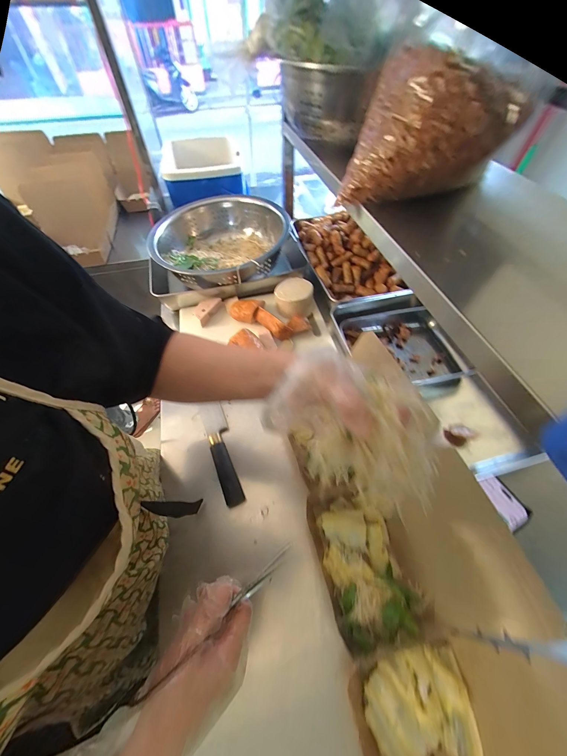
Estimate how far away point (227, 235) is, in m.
0.664
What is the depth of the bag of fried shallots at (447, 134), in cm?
33.3
